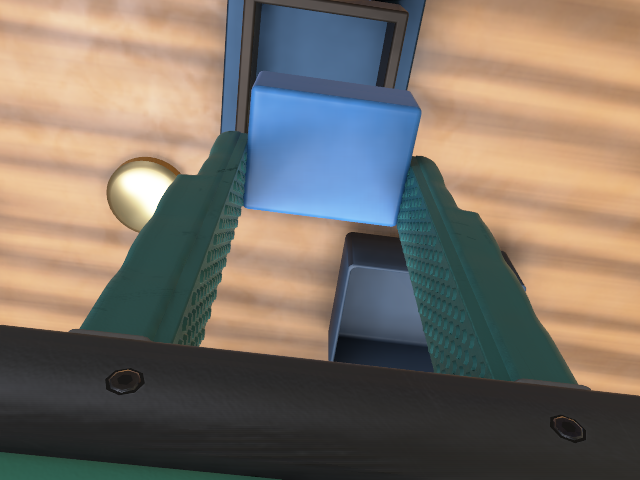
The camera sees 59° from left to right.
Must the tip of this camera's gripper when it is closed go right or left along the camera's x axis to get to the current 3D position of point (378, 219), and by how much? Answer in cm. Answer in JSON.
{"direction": "right", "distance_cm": 1.9}

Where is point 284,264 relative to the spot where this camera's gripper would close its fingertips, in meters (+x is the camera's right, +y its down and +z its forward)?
(-0.035, 0.047, 0.317)

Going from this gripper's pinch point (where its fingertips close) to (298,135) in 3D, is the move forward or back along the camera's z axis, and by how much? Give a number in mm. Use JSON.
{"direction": "back", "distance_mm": 21}

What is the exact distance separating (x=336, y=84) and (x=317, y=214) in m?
0.046

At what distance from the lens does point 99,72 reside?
44.1 cm

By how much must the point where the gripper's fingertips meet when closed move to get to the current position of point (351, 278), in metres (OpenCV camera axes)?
(0.028, 0.060, 0.320)

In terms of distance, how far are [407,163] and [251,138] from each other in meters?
0.053

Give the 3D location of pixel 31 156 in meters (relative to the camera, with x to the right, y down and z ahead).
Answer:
(-0.244, -0.071, 0.475)

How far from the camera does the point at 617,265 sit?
52.1 cm

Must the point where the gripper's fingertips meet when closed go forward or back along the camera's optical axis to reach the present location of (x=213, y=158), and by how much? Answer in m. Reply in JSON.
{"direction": "back", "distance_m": 0.034}

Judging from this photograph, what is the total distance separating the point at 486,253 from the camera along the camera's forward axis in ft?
0.463

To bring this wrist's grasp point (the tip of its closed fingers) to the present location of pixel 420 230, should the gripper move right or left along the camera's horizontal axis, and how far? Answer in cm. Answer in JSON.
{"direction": "right", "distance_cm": 2.8}

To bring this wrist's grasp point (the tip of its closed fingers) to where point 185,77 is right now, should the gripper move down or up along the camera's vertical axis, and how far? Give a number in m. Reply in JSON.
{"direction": "up", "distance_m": 0.104}

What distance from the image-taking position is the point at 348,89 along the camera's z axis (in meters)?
0.191

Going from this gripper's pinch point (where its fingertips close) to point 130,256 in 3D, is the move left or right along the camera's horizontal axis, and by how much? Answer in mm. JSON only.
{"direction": "left", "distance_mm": 41}

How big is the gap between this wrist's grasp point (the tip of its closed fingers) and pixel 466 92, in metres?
0.281

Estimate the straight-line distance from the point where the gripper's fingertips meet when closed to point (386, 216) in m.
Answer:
0.028

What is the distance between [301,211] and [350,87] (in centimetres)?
4.6

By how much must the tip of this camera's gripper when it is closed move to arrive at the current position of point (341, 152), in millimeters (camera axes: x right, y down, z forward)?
(6, -5, -19)

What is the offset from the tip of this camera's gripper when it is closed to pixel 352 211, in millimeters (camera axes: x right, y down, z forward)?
(10, 14, -8)
